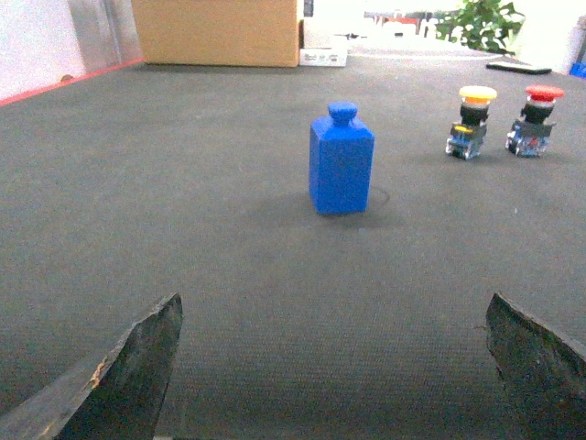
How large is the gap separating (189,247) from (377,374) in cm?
17.0

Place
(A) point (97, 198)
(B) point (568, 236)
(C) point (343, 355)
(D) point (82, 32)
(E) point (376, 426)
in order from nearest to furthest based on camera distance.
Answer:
(E) point (376, 426), (C) point (343, 355), (B) point (568, 236), (A) point (97, 198), (D) point (82, 32)

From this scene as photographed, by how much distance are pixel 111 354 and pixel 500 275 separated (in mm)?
265

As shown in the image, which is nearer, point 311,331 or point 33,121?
point 311,331

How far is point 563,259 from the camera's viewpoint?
28.1 cm

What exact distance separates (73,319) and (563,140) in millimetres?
614

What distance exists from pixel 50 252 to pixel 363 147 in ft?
0.858

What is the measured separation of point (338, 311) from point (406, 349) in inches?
1.83

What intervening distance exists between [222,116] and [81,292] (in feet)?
1.425

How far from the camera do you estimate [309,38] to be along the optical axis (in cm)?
110.9

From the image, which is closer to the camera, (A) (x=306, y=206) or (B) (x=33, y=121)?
(A) (x=306, y=206)

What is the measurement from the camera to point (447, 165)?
435mm

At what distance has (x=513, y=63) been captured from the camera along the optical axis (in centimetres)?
122.6

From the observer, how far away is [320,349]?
8.48 inches

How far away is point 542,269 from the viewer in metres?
0.271

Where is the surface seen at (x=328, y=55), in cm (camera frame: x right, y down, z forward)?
(8.3, -52.5, 111.7)

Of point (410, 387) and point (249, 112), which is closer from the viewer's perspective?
point (410, 387)

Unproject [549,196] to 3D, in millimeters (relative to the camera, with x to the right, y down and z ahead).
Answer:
(251, -32, 369)

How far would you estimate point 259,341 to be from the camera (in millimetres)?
218

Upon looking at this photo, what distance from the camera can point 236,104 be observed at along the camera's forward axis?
2.257ft

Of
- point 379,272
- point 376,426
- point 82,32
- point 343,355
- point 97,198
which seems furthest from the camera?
point 82,32

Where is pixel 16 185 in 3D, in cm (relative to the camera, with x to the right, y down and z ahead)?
(-29.7, -4.4, 38.2)

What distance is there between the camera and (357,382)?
20.2cm
